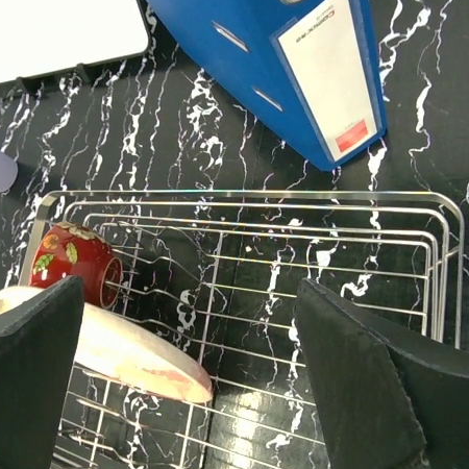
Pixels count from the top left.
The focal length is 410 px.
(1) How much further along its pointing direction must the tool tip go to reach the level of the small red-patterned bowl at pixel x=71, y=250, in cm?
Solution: About 16.8 cm.
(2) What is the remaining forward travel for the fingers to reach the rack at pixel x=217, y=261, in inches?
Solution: About 7.5 in.
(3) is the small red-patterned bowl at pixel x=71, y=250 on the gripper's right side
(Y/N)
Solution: N.
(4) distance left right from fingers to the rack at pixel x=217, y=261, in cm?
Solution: 3.3 cm right.
